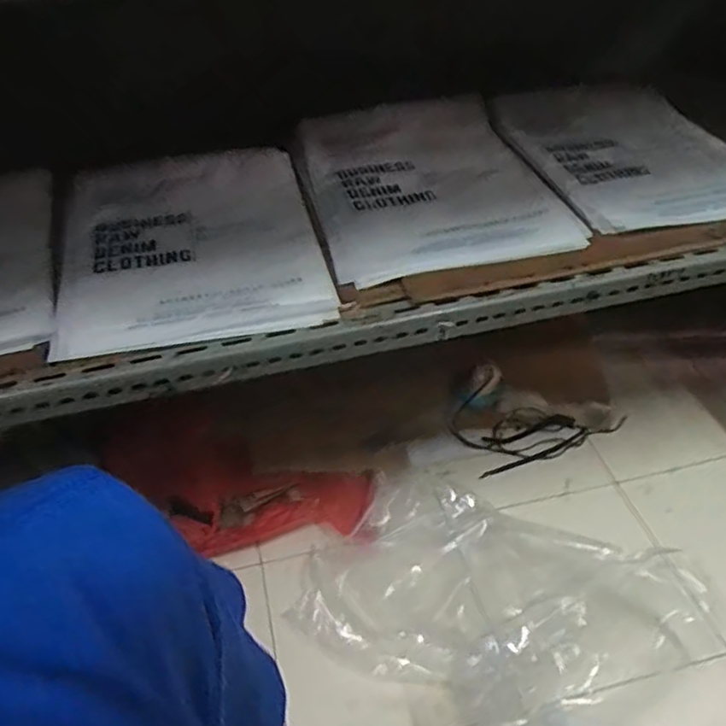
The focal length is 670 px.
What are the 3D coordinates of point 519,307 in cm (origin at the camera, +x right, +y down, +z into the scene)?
(18.8, -6.6, 80.3)

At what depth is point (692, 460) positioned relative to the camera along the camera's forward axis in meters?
1.12

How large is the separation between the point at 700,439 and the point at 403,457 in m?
0.52

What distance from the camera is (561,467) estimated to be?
112.9 cm

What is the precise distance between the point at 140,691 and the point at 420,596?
2.498 feet

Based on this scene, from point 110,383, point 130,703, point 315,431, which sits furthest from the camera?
point 315,431

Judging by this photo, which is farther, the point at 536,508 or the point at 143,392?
the point at 536,508

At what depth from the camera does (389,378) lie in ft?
3.83

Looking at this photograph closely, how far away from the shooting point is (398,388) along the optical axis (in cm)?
117.0

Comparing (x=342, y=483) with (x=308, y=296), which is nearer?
(x=308, y=296)

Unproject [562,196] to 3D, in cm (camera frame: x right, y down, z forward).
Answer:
(27.5, -22.9, 92.4)

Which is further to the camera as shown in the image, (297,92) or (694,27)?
(694,27)

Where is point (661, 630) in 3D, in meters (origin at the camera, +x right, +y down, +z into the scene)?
(0.383, 0.343, 0.858)

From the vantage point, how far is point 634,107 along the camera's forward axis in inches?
43.63

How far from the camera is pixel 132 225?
87.9cm

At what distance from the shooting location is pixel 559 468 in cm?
112.8

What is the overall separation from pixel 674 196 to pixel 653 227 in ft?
0.28

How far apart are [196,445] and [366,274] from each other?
50.2 centimetres

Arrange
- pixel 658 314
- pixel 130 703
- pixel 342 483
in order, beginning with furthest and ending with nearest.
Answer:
pixel 658 314 → pixel 342 483 → pixel 130 703

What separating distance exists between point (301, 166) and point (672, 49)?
81.2cm

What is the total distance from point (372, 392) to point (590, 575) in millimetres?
461

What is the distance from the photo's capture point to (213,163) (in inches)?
38.72

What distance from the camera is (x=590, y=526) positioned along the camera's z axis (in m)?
1.04
